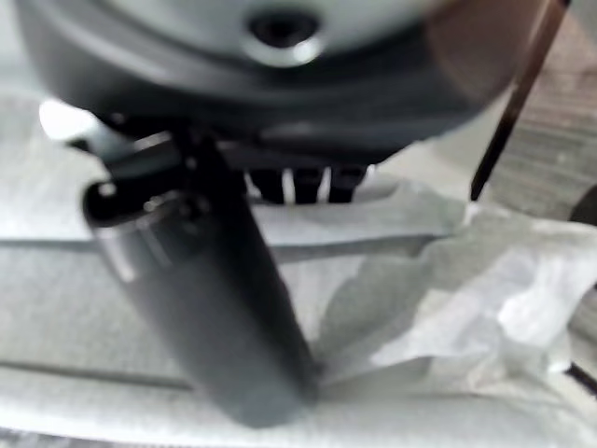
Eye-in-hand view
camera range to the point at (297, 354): 8.3 centimetres
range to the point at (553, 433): 9.7 centimetres
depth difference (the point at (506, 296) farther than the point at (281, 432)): 3.5 centimetres
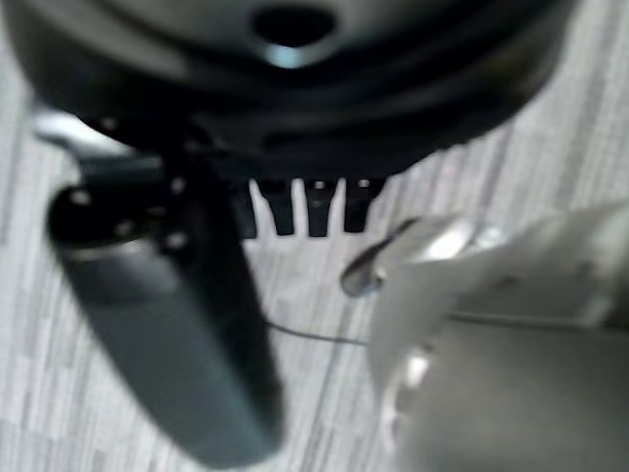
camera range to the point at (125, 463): 64.2 centimetres
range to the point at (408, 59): 4.6 centimetres
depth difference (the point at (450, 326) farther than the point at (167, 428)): 5.5 centimetres
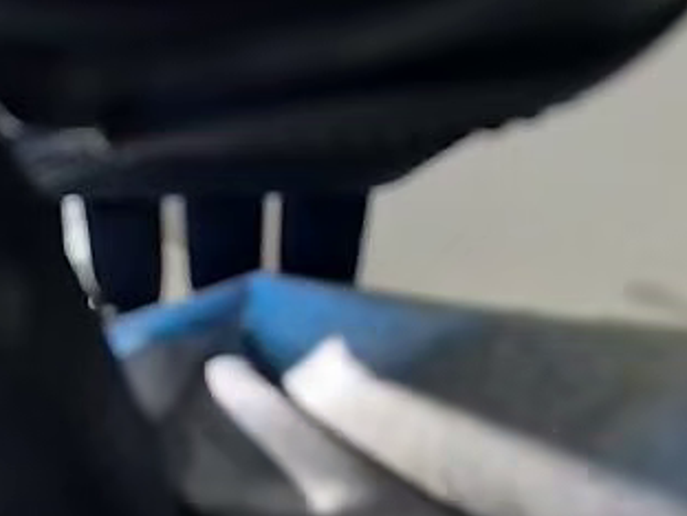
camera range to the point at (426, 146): 7.4 centimetres
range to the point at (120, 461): 6.0 centimetres
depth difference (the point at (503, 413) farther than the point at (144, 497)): 2.7 centimetres
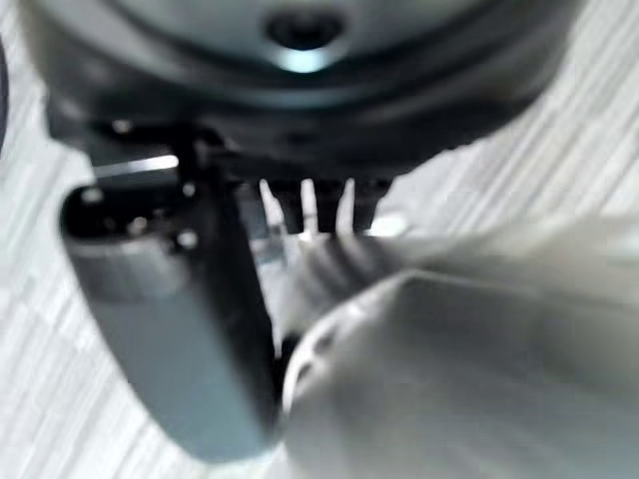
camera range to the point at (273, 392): 7.5 centimetres
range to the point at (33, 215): 70.2 centimetres
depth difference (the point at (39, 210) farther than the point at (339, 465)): 60.9 centimetres
